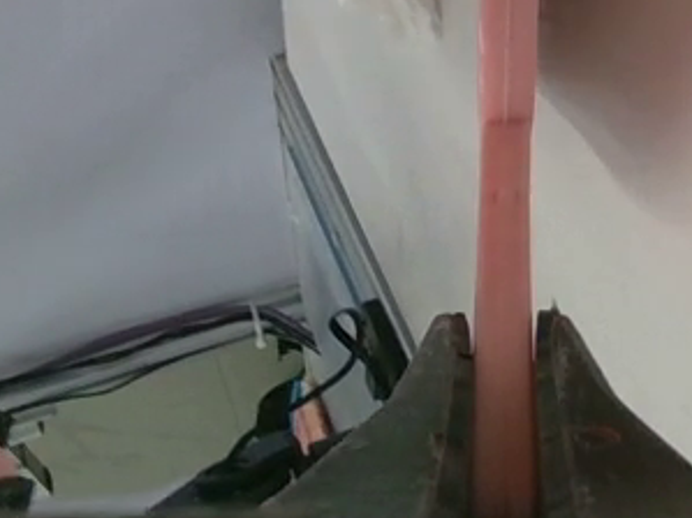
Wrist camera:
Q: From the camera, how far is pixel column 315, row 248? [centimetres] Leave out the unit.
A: 77.4
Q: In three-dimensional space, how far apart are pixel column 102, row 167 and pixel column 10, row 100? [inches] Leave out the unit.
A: 3.6
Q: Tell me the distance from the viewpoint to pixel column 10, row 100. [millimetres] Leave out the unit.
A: 687
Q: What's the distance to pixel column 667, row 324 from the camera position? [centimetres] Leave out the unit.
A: 25.1
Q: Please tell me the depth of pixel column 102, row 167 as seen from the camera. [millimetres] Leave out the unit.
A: 758
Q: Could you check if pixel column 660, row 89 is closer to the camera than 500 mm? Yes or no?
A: yes
